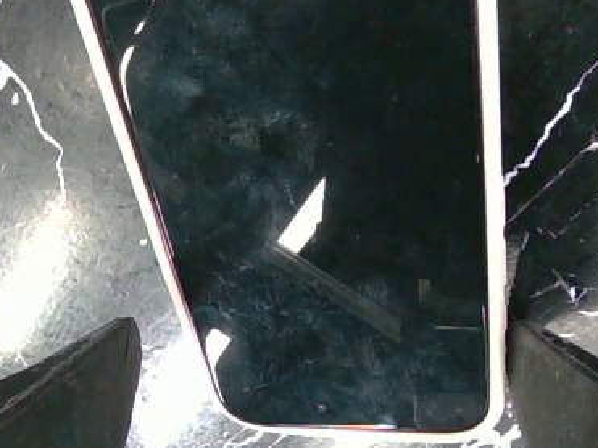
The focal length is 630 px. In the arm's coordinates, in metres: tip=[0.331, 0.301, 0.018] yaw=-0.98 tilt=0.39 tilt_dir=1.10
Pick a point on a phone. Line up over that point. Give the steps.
Phone: pixel (299, 78)
Where the gripper would land: (321, 329)
Error right in the picture ≈ -0.002 m
Error up in the picture ≈ 0.060 m
Picture right, in the arm's axes = (cos(yaw), sin(yaw)) = (cos(-0.98), sin(-0.98)) = (0.557, -0.830)
Picture up, in the arm's axes = (-sin(yaw), cos(yaw)) = (0.830, 0.557)
Move = error right × picture right + error up × picture up = -0.002 × (0.557, -0.830) + 0.060 × (0.830, 0.557) = (0.049, 0.035) m
New position = tip + move = (0.331, 0.301) + (0.049, 0.035) = (0.380, 0.336) m
Length of the move = √(0.049² + 0.035²) = 0.060 m
Lined up already (within 0.02 m)? 0.060 ≥ 0.02, so no
